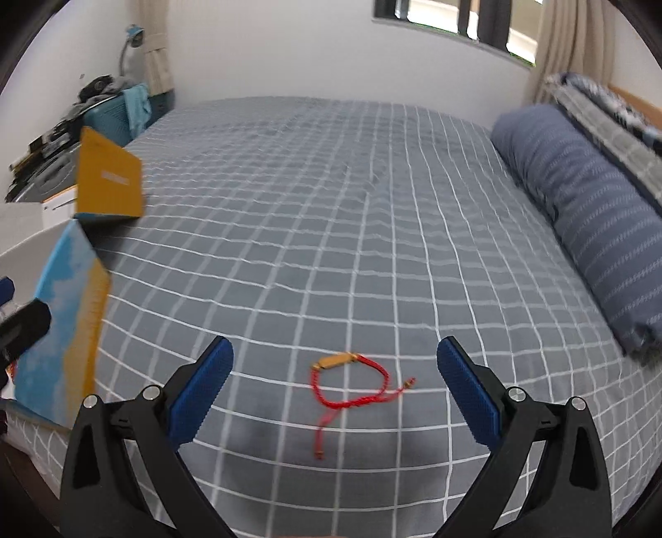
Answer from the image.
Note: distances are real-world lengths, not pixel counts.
[request] Now find how far point x=344, y=61 is from point x=483, y=387.
[reply] 1.126 meters.
[request] Point x=344, y=61 is how far from the camera?
[reply] 0.773 meters.
[request] Depth difference? point x=433, y=66 vs. point x=185, y=211.
[reply] 0.331 meters.
